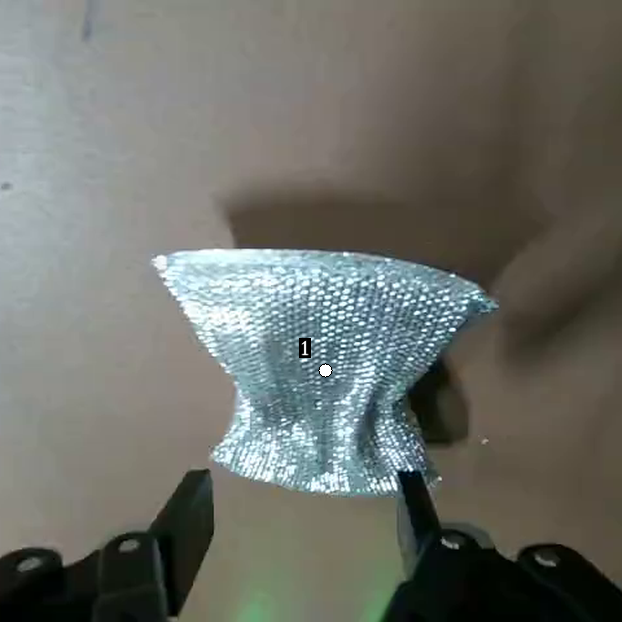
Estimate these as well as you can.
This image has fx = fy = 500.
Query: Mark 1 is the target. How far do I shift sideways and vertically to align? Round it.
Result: Right by 0.01 m, up by 0.04 m
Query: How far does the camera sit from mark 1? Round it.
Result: 0.15 m
